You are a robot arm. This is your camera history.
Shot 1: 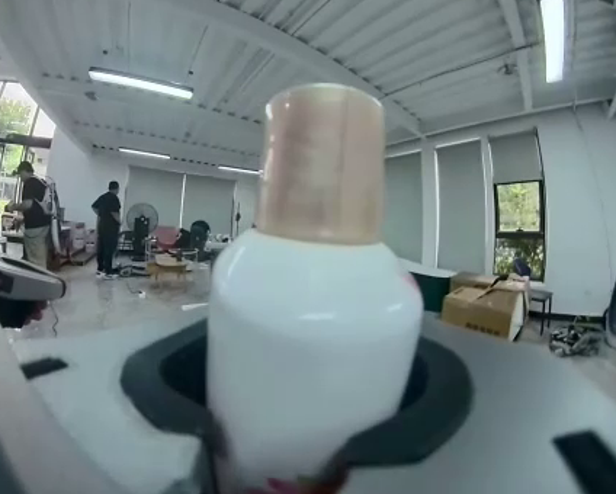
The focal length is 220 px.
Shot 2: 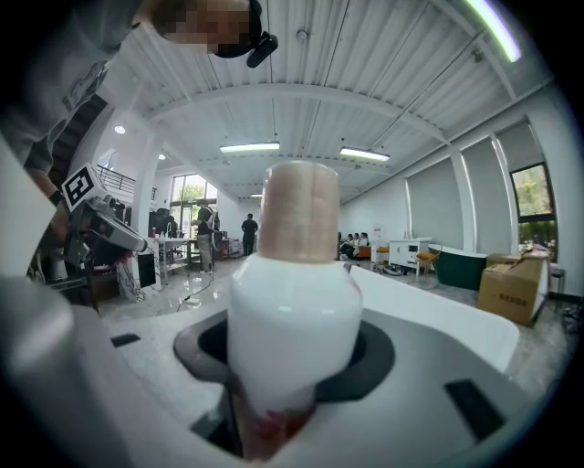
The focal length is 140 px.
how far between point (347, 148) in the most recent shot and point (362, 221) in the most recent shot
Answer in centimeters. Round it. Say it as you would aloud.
Three hundred forty-nine centimetres

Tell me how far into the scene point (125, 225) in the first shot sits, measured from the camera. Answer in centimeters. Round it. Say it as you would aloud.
Four hundred forty-three centimetres

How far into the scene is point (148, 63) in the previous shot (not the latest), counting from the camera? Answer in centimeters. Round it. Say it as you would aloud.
One hundred forty-nine centimetres

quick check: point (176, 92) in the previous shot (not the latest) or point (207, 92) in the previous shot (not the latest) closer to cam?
Point (176, 92) in the previous shot (not the latest)

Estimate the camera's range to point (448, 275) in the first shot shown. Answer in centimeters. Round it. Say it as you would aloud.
Two hundred seventy-three centimetres

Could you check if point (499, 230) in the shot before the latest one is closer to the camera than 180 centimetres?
No

